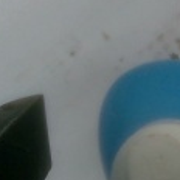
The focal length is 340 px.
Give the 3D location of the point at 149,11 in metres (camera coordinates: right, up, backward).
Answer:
(0.049, 0.063, -0.271)

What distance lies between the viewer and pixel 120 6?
0.912 ft

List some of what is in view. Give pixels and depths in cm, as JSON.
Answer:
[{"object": "blue bottle", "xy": [176, 155], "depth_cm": 8.1}]

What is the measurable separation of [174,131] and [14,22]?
0.244m

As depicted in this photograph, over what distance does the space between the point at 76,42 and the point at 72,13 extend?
2.5cm

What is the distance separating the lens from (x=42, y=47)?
298 mm

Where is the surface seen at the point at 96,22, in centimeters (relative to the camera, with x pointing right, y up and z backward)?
(0.7, 5.6, -28.4)

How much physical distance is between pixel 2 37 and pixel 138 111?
0.225 metres

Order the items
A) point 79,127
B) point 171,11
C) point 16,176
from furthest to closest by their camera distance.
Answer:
point 79,127 > point 171,11 > point 16,176

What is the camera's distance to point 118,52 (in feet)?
0.919

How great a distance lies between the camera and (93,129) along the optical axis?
0.290 metres

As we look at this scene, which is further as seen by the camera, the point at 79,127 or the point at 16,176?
the point at 79,127

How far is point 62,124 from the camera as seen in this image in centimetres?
29.7

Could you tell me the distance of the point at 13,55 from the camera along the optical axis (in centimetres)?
30.5

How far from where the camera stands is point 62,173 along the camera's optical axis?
0.299m

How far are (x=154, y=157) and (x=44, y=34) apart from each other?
0.230m

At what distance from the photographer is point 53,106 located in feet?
0.977
